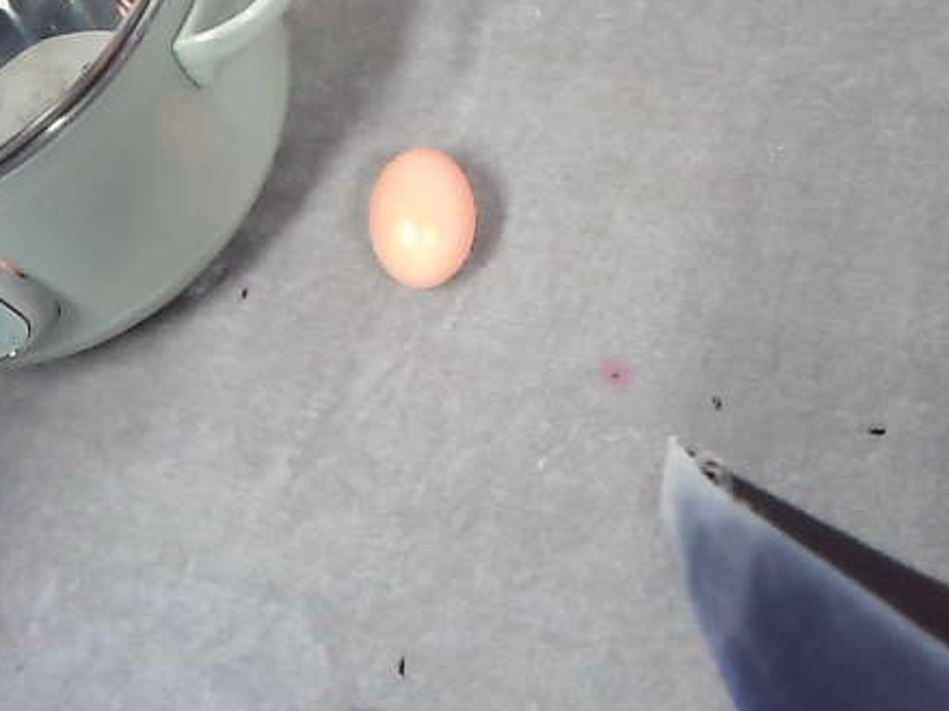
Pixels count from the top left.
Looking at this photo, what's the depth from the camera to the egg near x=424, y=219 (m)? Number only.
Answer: 0.373
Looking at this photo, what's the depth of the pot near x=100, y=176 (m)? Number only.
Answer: 0.324
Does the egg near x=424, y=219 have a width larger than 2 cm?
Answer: yep
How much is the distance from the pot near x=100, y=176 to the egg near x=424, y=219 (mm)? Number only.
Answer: 122
